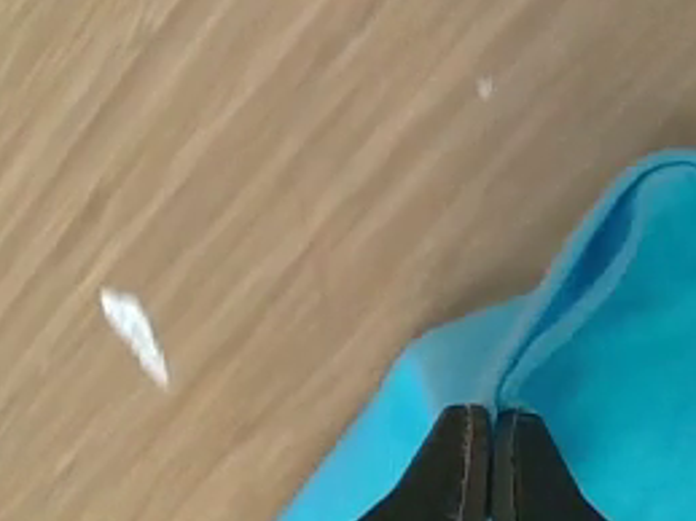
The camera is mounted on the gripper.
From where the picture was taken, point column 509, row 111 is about 21.9 cm away.
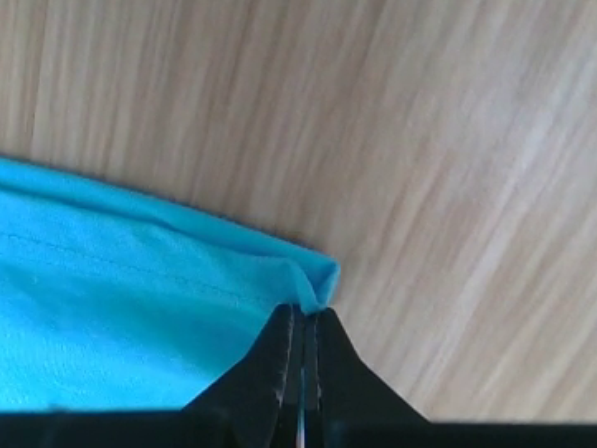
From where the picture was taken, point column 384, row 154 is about 13.9 cm away.
